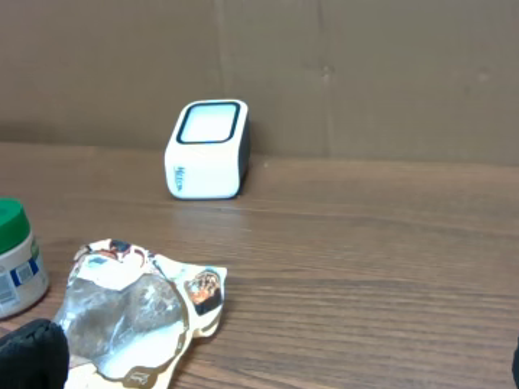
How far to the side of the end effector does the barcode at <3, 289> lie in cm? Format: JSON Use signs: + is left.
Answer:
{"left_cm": 23.8}
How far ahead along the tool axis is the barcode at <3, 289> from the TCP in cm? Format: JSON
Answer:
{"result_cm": 23.2}
